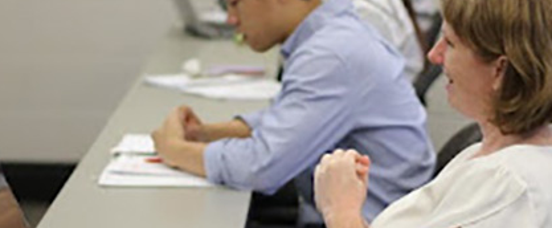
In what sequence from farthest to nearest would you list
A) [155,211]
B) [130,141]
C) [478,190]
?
1. [130,141]
2. [155,211]
3. [478,190]

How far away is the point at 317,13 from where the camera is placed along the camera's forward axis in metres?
3.70

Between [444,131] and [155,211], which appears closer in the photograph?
[155,211]

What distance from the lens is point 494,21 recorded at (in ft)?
7.91

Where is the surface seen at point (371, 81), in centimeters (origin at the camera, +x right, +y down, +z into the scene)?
(20, -7, 358)

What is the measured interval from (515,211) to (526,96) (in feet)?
0.56

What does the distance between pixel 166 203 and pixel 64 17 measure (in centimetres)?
313

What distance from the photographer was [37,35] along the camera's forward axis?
6.49 metres

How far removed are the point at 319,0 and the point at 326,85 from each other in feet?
1.05

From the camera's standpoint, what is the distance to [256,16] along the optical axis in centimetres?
373

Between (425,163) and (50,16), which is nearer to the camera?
(425,163)

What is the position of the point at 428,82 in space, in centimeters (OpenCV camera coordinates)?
(43, -9, 487)

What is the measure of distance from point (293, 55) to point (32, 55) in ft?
9.90

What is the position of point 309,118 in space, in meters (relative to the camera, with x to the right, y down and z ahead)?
(0.07, 0.01, 3.53)

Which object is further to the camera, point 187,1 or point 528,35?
point 187,1

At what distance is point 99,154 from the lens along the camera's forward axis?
3.94 meters

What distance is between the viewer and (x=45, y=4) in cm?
645

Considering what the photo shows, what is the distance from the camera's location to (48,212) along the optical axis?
334cm

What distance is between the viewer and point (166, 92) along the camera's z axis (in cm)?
492

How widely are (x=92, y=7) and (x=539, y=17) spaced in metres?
4.19

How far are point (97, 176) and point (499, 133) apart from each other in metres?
1.39

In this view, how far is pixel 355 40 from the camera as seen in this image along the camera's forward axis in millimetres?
3617

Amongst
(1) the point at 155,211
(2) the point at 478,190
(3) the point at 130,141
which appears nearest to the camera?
(2) the point at 478,190
